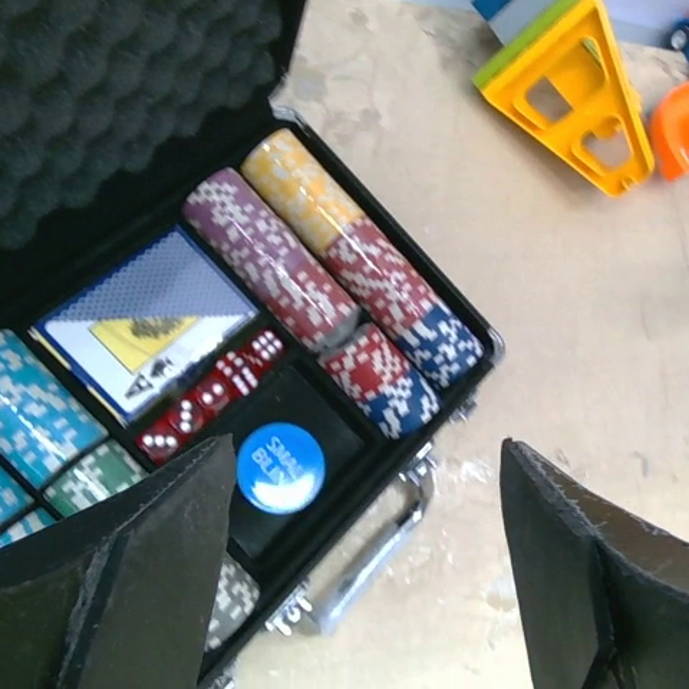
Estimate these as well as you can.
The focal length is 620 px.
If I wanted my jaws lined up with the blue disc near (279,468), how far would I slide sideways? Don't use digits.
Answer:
Left by fifty-nine millimetres
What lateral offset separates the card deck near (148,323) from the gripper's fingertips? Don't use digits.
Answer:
Left by one hundred twenty-one millimetres
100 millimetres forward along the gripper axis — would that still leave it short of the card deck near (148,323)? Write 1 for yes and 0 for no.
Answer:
1
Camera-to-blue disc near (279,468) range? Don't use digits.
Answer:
Three hundred forty-five millimetres
